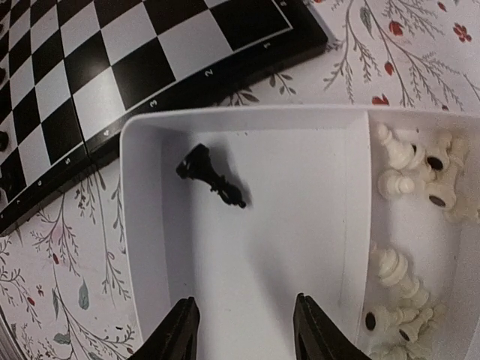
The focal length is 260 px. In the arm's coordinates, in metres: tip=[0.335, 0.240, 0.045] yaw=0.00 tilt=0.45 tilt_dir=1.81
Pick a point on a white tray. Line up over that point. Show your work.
White tray: pixel (298, 160)
Going straight down, the gripper lands at: (252, 276)
Gap right in the picture ~ 0.025 m
Gap up in the picture ~ 0.061 m
Picture right, in the arm's axes = (cos(yaw), sin(yaw)) = (cos(0.00), sin(0.00)) = (1.000, 0.000)
Picture up, in the arm's axes = (-sin(yaw), cos(yaw)) = (0.000, 1.000)
Move = gap right * picture right + gap up * picture up = 0.025 * (1.000, 0.000) + 0.061 * (0.000, 1.000) = (0.025, 0.061) m
New position = tip + move = (0.335, 0.240) + (0.025, 0.061) = (0.360, 0.301) m
Distance to move = sqrt(0.025**2 + 0.061**2) = 0.066 m
Lined up before moving (within 0.02 m)? 0.066 >= 0.02, so no
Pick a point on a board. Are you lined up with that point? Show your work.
Board: pixel (88, 64)
Going straight down, the gripper lands at: (252, 276)
Gap right in the picture ~ -0.093 m
Gap up in the picture ~ 0.124 m
Picture right, in the arm's axes = (cos(yaw), sin(yaw)) = (cos(0.00), sin(0.00)) = (1.000, 0.000)
Picture up, in the arm's axes = (-sin(yaw), cos(yaw)) = (0.000, 1.000)
Move = gap right * picture right + gap up * picture up = -0.093 * (1.000, 0.000) + 0.124 * (0.000, 1.000) = (-0.093, 0.124) m
New position = tip + move = (0.335, 0.240) + (-0.093, 0.124) = (0.242, 0.364) m
Distance to move = sqrt((-0.093)**2 + 0.124**2) = 0.155 m
Lined up (within 0.02 m)? 0.155 >= 0.02, so no
